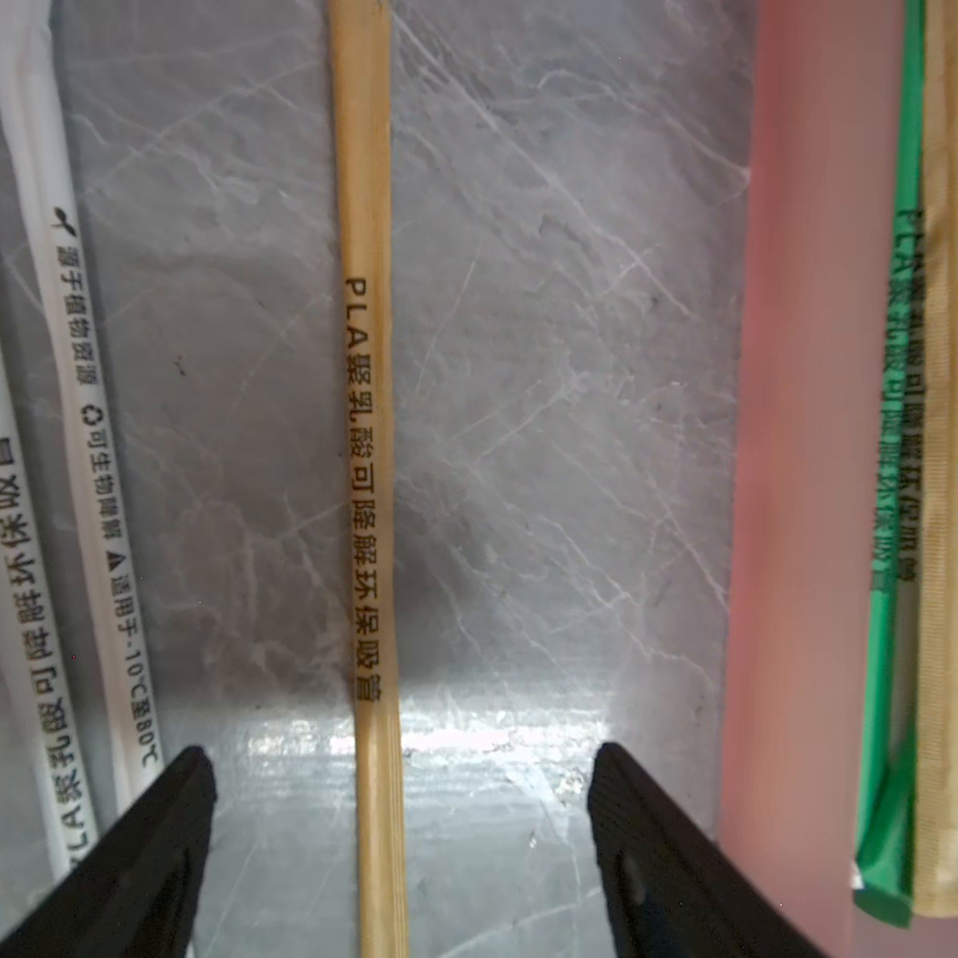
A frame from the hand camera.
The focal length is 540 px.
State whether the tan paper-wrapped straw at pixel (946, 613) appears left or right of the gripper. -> Right.
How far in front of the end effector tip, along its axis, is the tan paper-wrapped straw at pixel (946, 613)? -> 1.6 inches.
